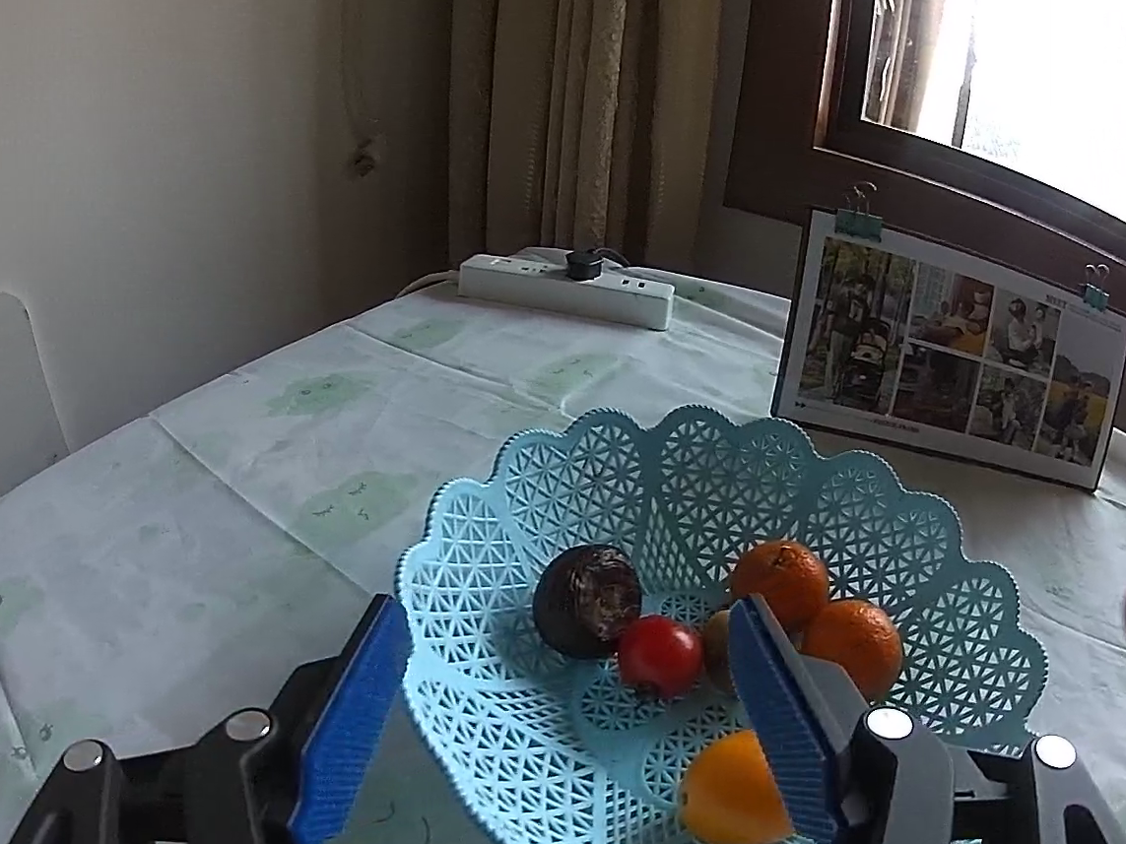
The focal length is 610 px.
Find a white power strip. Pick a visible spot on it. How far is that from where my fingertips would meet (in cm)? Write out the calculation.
Where the fingertips would meet: at (562, 611), depth ≈ 13.1 cm
White power strip: at (565, 288), depth ≈ 49.7 cm
Forward = object depth - fingertip depth = 49.7 - 13.1 = 36.6 cm
Right of the fingertips ≈ 0.2 cm
Down from the fingertips ≈ -17.3 cm
Distance = √(forward² + right² + down²) = √(36.6² + 0.2² + (-17.3)²) = 40.5 cm
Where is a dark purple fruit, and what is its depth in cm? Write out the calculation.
Pixel: (585, 601)
Edges: (587, 545), (587, 660)
Apparent span = 660 - 545 = 115 px
True span ≈ 4.0 cm
Distance = focal length × true span / apparent span = 610 × 4.0 / 115 = 21.2 cm
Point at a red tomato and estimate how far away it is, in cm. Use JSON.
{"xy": [661, 657], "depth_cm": 18.7}
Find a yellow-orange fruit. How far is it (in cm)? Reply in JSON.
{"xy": [728, 793], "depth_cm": 14.1}
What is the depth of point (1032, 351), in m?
0.333
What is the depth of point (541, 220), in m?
0.803
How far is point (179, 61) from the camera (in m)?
0.445
